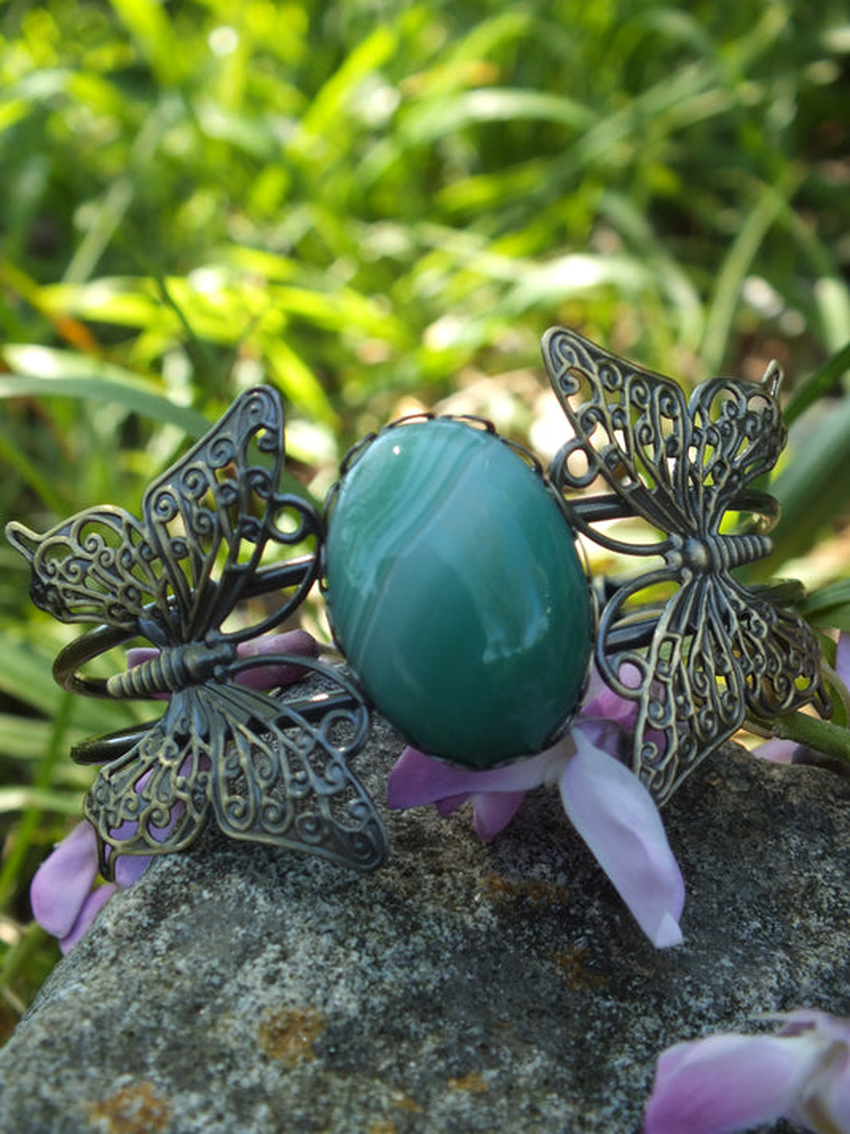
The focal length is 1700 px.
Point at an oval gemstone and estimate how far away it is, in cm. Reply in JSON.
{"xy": [456, 594], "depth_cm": 14.2}
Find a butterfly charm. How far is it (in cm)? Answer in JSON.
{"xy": [692, 579], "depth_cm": 15.8}
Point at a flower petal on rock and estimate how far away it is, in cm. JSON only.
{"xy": [463, 780], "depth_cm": 15.3}
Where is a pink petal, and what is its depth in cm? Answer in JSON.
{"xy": [625, 838], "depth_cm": 14.3}
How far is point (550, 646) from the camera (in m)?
0.145
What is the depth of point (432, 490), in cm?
14.5
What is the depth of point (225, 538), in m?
0.159
